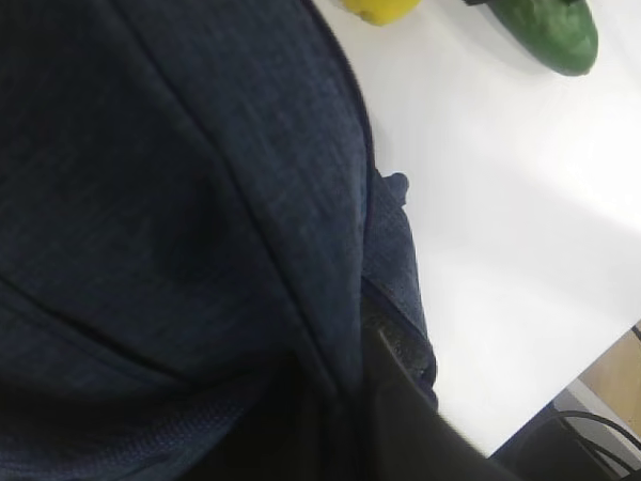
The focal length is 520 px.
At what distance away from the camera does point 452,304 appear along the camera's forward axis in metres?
0.321

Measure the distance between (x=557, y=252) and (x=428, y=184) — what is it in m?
0.102

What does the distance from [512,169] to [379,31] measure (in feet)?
0.376

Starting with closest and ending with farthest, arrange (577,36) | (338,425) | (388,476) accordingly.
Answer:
(388,476) → (338,425) → (577,36)

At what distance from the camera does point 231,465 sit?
0.228ft

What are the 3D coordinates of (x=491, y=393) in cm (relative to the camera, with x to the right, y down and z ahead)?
(11.0, 9.9, 34.1)

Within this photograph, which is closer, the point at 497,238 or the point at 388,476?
the point at 388,476

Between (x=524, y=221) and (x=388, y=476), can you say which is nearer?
(x=388, y=476)

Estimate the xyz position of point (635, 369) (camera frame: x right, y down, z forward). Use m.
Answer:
(0.904, 0.369, 1.518)

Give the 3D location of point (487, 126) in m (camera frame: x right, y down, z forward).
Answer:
(0.098, -0.067, 0.307)

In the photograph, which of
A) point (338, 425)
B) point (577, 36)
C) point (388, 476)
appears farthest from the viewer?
point (577, 36)

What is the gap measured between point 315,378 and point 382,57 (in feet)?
0.749

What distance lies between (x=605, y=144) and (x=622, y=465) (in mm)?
394

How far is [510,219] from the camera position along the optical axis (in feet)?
1.056

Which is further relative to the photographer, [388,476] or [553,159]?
[553,159]

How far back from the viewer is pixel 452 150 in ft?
0.996

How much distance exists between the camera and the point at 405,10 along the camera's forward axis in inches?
10.49

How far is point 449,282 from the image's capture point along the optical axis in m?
0.318

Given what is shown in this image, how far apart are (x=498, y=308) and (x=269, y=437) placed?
0.281 m

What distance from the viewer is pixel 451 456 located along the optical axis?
0.071 m

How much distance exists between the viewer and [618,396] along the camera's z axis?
152.2cm

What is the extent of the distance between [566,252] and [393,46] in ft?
0.565

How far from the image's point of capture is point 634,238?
35.0 centimetres
